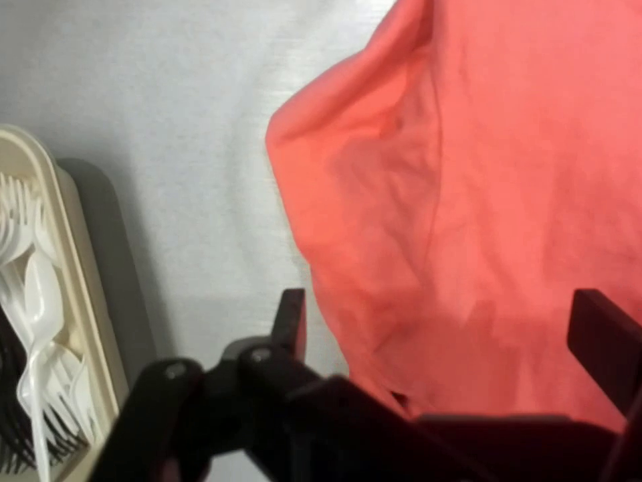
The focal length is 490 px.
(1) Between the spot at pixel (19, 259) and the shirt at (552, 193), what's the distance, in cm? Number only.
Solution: 29.1
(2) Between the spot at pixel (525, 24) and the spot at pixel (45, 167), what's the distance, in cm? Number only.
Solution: 21.9
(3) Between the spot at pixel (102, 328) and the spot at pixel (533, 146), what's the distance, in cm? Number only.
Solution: 24.1
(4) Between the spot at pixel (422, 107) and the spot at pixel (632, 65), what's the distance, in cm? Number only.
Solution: 8.0
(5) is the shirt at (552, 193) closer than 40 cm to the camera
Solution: yes
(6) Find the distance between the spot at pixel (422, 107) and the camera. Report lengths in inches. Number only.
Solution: 7.9
